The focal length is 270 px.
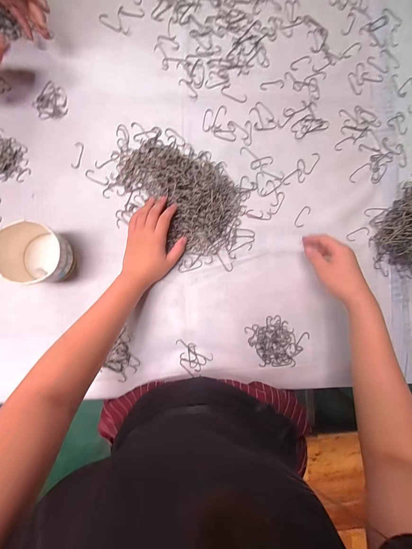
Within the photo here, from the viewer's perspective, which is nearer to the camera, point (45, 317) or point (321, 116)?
point (45, 317)

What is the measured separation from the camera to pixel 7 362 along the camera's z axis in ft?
1.43

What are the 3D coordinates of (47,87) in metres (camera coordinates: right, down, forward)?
(-0.273, -0.323, 0.471)

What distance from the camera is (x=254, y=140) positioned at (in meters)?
0.48

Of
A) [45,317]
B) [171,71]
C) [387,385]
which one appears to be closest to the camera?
[387,385]

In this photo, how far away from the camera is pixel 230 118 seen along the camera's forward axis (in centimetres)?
48.4

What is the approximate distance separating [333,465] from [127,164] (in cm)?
77.9

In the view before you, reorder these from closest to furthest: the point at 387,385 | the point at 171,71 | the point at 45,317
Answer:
the point at 387,385
the point at 45,317
the point at 171,71

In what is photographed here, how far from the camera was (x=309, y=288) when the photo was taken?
0.47 meters

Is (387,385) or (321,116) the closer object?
(387,385)

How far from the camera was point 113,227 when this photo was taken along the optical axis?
0.46 m

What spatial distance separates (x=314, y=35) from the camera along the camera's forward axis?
50.3 centimetres

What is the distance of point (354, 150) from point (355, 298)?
0.29 meters

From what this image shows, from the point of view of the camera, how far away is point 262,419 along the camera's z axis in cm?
33.4

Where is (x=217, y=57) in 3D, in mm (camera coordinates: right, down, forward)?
(21, -390, 491)

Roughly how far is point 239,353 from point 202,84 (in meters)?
0.48

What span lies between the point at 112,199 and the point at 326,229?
37.3 centimetres

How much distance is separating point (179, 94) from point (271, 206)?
0.26 meters

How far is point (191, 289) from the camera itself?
0.46 metres

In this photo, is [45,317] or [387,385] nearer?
[387,385]

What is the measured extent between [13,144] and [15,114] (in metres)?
0.06

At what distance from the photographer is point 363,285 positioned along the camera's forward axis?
37.2 cm

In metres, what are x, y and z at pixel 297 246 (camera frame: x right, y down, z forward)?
(0.157, -0.048, 0.470)
